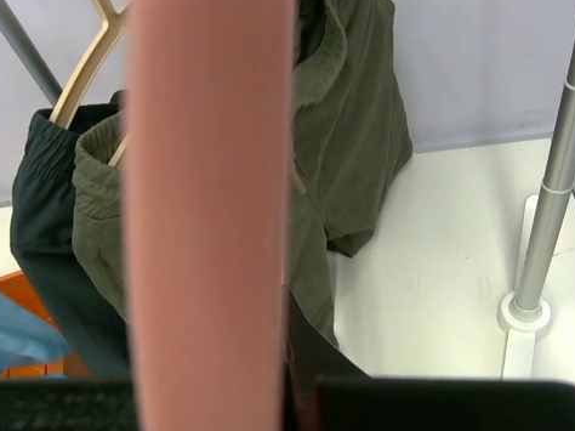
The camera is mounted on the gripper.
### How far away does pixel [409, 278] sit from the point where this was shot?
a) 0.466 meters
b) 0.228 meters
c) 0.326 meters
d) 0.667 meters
d)

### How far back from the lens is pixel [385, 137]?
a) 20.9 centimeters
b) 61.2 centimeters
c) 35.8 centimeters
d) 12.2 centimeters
b)

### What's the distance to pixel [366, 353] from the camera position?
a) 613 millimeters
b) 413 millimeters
a)

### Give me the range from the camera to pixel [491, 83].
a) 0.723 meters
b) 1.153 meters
a)

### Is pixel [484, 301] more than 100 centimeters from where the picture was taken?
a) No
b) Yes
a)

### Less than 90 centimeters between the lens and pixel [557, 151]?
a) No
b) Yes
b)

